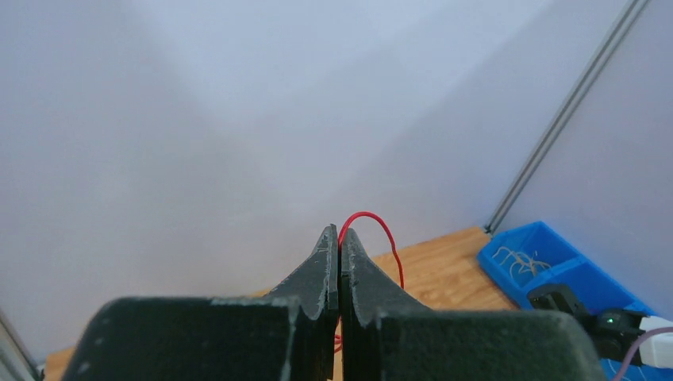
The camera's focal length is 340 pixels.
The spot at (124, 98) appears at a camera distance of 15.5 inches.
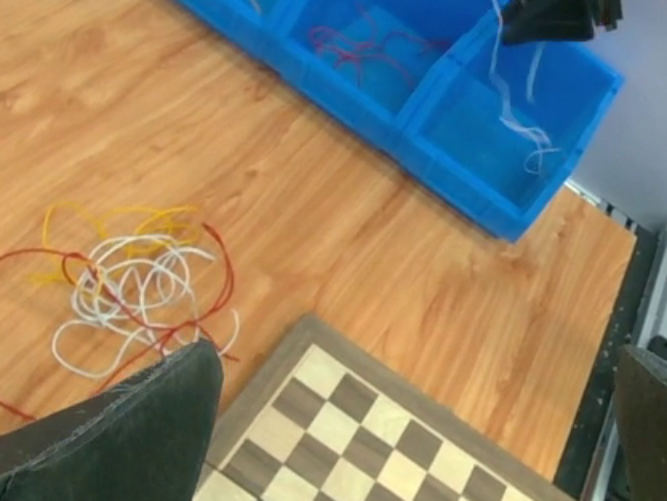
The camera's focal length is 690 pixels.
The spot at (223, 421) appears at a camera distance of 18.9 inches.
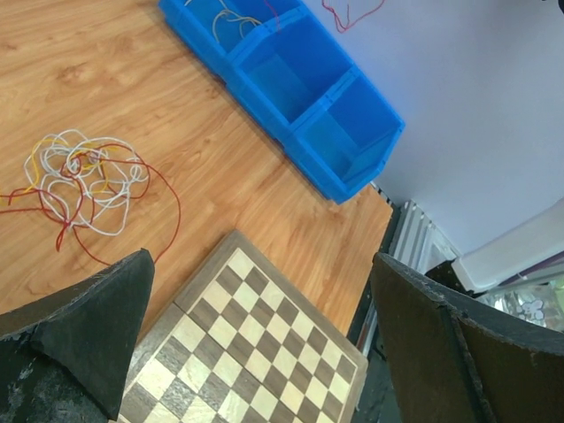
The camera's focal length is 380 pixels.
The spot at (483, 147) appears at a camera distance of 30.9 inches.
